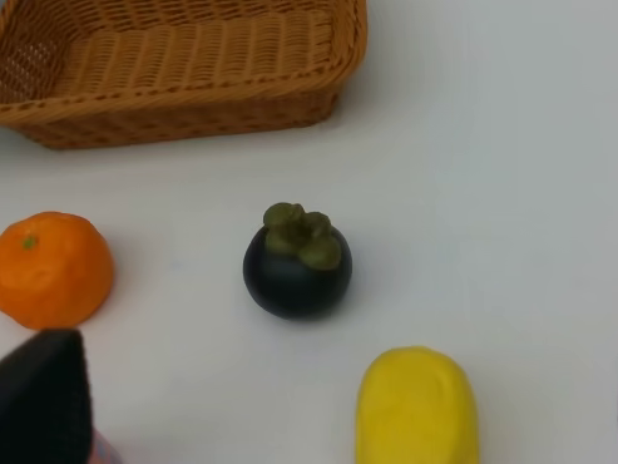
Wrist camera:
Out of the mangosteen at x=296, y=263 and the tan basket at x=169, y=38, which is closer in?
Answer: the mangosteen
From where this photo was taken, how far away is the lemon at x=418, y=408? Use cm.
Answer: roughly 33.4 centimeters
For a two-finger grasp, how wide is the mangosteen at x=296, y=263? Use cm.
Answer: roughly 5.9 centimeters
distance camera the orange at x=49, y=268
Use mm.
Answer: roughly 440 millimeters
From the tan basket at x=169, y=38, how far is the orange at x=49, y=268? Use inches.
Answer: roughly 11.6 inches
